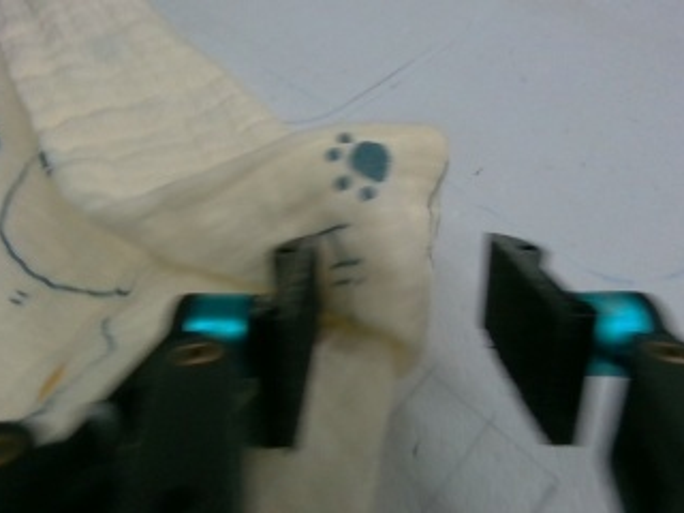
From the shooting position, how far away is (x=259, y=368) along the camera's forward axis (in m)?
0.07

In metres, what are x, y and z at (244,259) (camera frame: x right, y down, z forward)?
(-0.022, 0.001, 0.105)

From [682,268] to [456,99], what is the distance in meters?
0.10

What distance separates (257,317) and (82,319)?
0.191 ft

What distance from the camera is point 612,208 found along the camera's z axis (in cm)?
15.7

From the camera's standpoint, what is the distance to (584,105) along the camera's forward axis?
186mm

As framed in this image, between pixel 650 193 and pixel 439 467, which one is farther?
pixel 650 193

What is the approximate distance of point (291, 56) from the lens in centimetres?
20.0

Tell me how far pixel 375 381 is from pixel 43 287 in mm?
84

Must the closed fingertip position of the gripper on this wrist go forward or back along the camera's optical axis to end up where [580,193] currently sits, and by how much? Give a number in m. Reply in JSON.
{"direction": "forward", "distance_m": 0.048}

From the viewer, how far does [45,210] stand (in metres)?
0.13

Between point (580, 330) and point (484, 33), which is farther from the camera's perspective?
point (484, 33)

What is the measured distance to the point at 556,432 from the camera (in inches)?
3.00

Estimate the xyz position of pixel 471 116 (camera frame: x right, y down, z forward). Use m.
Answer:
(0.051, -0.055, 0.181)

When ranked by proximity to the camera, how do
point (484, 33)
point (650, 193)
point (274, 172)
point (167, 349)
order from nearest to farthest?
point (167, 349) → point (274, 172) → point (650, 193) → point (484, 33)

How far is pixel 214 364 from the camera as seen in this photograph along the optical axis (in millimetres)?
66

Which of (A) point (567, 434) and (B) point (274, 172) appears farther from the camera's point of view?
(B) point (274, 172)

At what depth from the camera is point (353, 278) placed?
0.10 metres

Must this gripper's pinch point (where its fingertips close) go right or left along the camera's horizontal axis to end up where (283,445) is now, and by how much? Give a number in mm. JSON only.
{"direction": "left", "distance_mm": 22}

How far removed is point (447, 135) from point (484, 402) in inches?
3.94

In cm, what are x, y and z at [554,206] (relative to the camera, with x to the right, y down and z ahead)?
(7.3, -1.7, 15.7)

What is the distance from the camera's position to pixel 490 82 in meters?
0.19

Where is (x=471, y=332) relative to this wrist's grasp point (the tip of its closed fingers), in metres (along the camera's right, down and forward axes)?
(0.025, 0.015, 0.019)

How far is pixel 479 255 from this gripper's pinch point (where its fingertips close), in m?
0.05

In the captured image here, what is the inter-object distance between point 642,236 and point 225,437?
0.15 m

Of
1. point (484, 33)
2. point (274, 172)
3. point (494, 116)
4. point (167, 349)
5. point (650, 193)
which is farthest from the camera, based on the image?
point (484, 33)
